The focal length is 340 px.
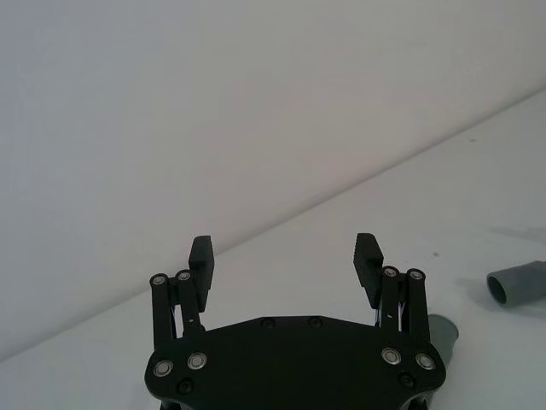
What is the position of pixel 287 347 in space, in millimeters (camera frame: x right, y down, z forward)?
(4, 42, 100)

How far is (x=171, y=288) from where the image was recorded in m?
0.144

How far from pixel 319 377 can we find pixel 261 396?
1.7 centimetres

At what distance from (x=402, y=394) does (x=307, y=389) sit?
2.5 centimetres

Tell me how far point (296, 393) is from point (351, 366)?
1.8 centimetres

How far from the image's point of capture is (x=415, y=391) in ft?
0.292

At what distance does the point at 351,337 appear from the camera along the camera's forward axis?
0.104 m

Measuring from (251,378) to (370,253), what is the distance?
8.5 cm

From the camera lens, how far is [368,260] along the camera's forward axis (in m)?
0.153

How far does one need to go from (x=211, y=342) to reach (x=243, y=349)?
0.011 meters

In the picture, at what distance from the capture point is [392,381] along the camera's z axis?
0.302 ft

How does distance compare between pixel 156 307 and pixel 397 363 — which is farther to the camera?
pixel 156 307

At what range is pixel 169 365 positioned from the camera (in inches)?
3.90

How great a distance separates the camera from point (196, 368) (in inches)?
3.82

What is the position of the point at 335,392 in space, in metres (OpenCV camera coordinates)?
(0.017, 0.050, 0.090)

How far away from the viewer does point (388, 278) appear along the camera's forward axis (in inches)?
5.60

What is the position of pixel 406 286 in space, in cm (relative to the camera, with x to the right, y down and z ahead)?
(5.6, 3.4, 14.1)

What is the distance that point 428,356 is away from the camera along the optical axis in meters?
0.100
